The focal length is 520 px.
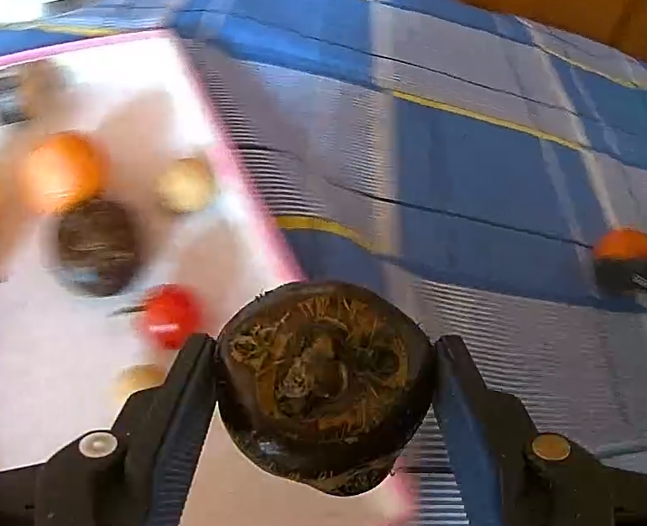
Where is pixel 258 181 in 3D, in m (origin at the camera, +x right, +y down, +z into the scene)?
(-0.032, -0.040, 0.252)

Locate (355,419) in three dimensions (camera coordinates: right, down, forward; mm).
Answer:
(6, 31, 98)

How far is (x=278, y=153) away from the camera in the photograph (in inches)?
10.58

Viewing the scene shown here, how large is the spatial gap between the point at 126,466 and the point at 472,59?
1.402 feet

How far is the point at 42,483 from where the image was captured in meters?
0.064

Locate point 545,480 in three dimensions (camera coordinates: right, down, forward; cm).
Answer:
(3.4, 3.4, 7.0)

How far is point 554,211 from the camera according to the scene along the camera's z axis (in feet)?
1.032

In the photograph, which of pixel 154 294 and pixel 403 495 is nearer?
pixel 403 495

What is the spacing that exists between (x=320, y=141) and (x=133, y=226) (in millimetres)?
137

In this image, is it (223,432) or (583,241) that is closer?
(223,432)

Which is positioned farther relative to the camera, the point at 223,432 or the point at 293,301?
the point at 223,432

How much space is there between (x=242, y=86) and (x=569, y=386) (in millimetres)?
260

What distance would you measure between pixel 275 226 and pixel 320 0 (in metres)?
0.282

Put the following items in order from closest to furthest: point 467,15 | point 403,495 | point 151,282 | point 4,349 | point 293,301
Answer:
1. point 293,301
2. point 403,495
3. point 4,349
4. point 151,282
5. point 467,15

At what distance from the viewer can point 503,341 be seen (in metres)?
0.243

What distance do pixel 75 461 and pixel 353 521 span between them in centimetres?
13.1

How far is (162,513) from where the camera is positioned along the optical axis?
7.1cm

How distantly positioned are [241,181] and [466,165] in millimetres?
165

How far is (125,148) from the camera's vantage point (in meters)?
0.259

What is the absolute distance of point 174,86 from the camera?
28.0 centimetres

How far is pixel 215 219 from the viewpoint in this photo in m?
0.241

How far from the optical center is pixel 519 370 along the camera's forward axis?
23.3 cm

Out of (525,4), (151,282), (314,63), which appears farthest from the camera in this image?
(525,4)
